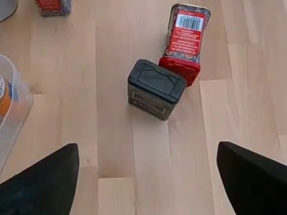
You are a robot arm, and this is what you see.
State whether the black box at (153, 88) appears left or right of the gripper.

Right

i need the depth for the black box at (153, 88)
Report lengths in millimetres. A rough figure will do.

267 mm

